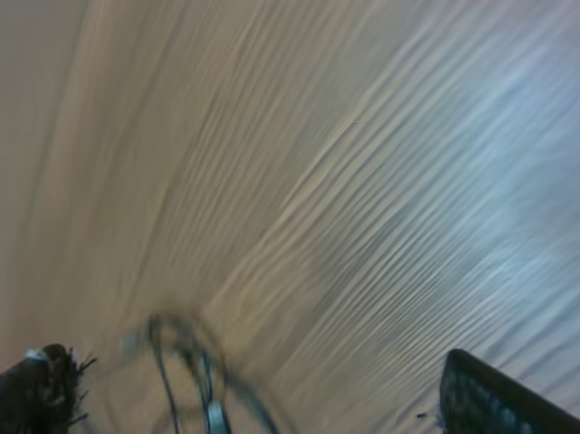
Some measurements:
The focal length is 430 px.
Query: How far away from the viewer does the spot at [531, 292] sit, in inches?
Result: 9.5
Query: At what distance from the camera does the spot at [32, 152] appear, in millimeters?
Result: 604
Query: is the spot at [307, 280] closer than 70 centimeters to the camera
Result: Yes
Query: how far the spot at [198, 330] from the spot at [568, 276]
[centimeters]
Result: 31.4
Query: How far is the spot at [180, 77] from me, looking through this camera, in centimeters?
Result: 40.1
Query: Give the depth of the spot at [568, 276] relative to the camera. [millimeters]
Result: 231
